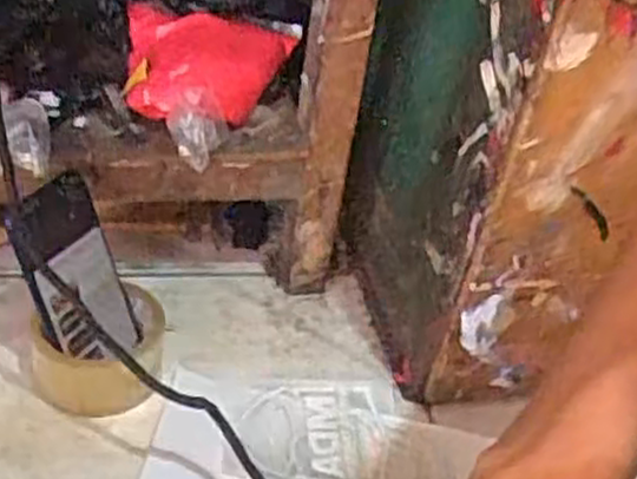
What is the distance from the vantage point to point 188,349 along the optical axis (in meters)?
0.709

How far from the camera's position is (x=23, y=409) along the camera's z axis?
25.94 inches

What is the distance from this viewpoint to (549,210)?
1.971 feet

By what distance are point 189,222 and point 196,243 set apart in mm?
20

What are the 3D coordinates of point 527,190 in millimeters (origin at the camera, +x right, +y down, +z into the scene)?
(129, -31, 585)

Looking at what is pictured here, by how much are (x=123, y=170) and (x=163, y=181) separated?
0.109 feet

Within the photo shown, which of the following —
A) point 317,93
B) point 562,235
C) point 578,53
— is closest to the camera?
point 578,53

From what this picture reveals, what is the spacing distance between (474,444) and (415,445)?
4.4cm

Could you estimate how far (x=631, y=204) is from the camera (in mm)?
617

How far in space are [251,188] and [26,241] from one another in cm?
17.9

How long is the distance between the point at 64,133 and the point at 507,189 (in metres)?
0.313

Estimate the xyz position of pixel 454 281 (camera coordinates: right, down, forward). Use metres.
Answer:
(0.091, 0.028, 0.635)

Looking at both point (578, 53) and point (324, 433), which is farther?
point (324, 433)

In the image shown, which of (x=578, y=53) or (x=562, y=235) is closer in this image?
(x=578, y=53)

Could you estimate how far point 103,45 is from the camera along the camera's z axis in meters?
0.706

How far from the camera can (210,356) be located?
713mm

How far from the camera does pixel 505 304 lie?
651 mm

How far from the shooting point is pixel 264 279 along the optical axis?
797 millimetres

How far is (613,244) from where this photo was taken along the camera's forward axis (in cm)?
63.8

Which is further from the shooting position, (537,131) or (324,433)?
(324,433)

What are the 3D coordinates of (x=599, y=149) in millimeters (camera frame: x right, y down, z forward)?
(170, -55, 578)

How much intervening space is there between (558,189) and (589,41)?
0.104 meters

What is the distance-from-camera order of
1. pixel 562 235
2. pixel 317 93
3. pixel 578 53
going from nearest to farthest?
pixel 578 53 < pixel 562 235 < pixel 317 93
